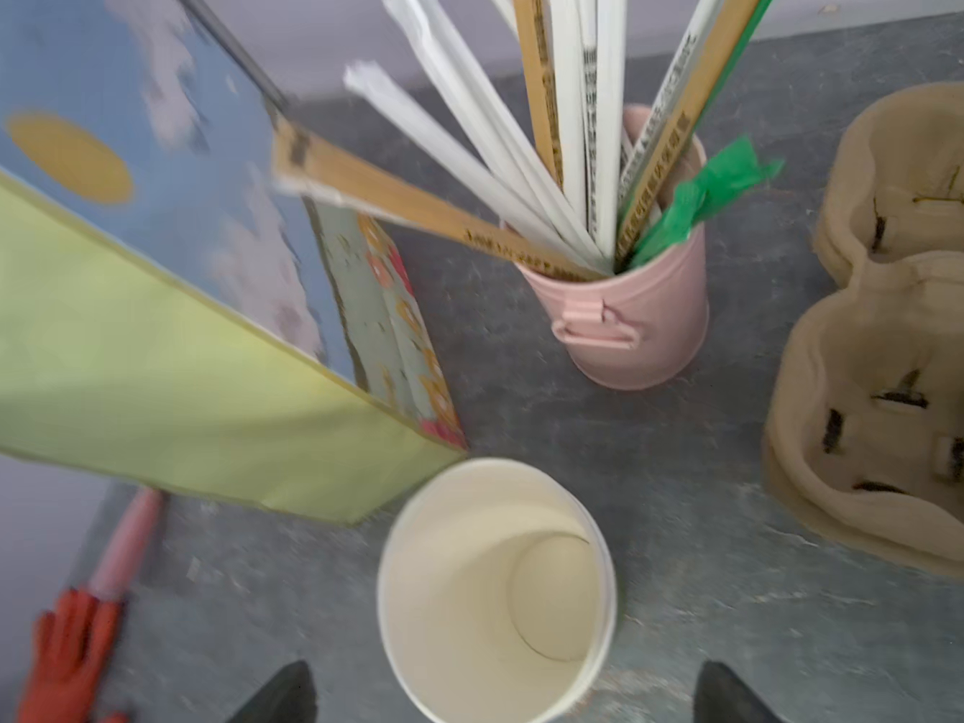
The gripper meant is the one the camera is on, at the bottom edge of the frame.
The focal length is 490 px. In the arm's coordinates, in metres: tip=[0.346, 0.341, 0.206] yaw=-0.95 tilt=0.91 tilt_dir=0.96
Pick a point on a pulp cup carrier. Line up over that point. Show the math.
Pulp cup carrier: at (949, 336)
Going straight down, the gripper lands at: (642, 643)
Offset right in the picture ≈ 0.146 m
Offset up in the picture ≈ 0.113 m
Picture right, in the arm's axes = (cos(yaw), sin(yaw)) = (cos(-0.95), sin(-0.95)) = (0.582, -0.813)
Picture up, in the arm's axes = (-sin(yaw), cos(yaw)) = (0.813, 0.582)
Move = offset right × picture right + offset up × picture up = 0.146 × (0.582, -0.813) + 0.113 × (0.813, 0.582) = (0.177, -0.053) m
Target = tip + move = (0.346, 0.341) + (0.177, -0.053) = (0.523, 0.288) m
Distance to move = √(0.177² + (-0.053)²) = 0.185 m
Lined up before the move (within 0.02 m)? 0.185 ≥ 0.02, so no
